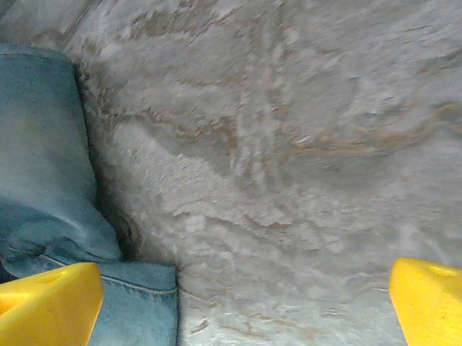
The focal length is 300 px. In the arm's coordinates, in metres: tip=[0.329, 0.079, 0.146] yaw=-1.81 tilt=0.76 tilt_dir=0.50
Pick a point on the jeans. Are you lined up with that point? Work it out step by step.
Jeans: at (51, 227)
Spot straight below the gripper: (348, 227)
Error right in the image ≈ -0.295 m
Error up in the image ≈ -0.009 m
Image right, in the arm's axes = (cos(yaw), sin(yaw)) = (cos(-1.81), sin(-1.81)) = (-0.237, -0.972)
Image up, in the arm's axes = (-sin(yaw), cos(yaw)) = (0.972, -0.237)
Move = error right · image right + error up · image up = -0.295 · (-0.237, -0.972) + (-0.009) · (0.972, -0.237) = (0.061, 0.289) m
New position = tip + move = (0.329, 0.079) + (0.061, 0.289) = (0.390, 0.368) m
Distance to move = √(0.061² + 0.289²) = 0.295 m
Lined up (within 0.02 m)? 0.295 ≥ 0.02, so no
